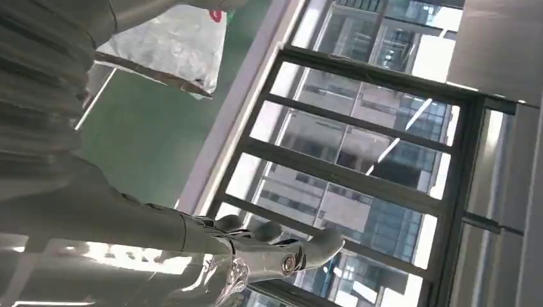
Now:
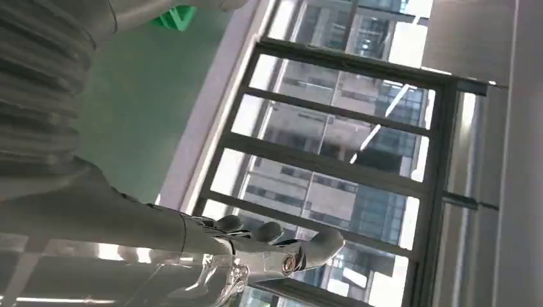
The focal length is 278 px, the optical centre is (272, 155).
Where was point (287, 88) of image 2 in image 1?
[307, 95]
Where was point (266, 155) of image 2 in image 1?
[282, 161]
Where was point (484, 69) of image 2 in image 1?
[514, 87]
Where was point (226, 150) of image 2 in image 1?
[243, 155]
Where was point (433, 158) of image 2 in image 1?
[454, 175]
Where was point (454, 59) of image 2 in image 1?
[482, 75]
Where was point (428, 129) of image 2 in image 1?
[449, 145]
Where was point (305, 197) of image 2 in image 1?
[319, 206]
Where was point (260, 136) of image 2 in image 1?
[278, 142]
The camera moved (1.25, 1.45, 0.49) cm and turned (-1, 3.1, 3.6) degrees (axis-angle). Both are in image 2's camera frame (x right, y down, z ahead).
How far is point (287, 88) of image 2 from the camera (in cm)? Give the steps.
Match in image 1: (307, 95)
Lens distortion: small
With the camera's turn undone = (307, 95) rotated by (1, -3.1, -3.6) degrees = (288, 89)
Disparity in x = 288 − 287 = 1 px, too small to triangulate
Estimated depth ≈ 308.5 cm
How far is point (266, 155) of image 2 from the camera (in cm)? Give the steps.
Match in image 1: (282, 161)
Lens distortion: small
With the camera's turn undone = (282, 161) rotated by (1, -3.1, -3.6) degrees = (267, 156)
Disparity in x = 267 − 266 = 1 px, too small to triangulate
Estimated depth ≈ 285.4 cm
